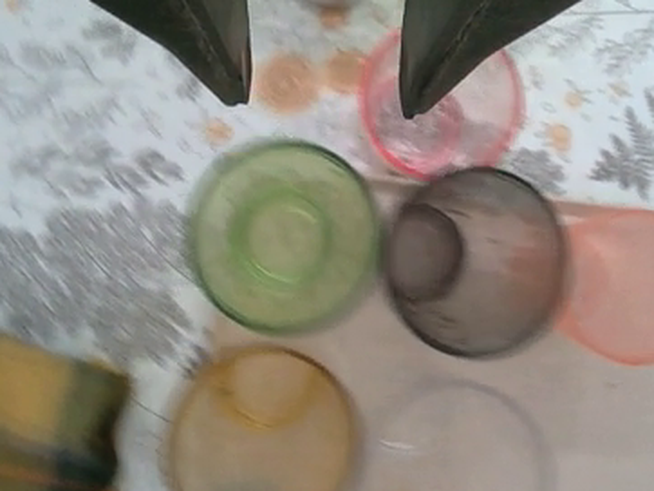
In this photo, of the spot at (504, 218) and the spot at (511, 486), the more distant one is the spot at (511, 486).
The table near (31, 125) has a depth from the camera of 43.5 cm.
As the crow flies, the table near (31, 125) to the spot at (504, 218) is 29.5 cm.
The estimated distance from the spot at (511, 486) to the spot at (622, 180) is 20.5 cm.
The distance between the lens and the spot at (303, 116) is 44.5 cm.
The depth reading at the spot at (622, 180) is 45.9 cm.
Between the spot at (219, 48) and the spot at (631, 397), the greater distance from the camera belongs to the spot at (631, 397).
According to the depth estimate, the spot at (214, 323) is 44.4 cm from the camera.
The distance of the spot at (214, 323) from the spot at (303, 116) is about 14.0 cm.
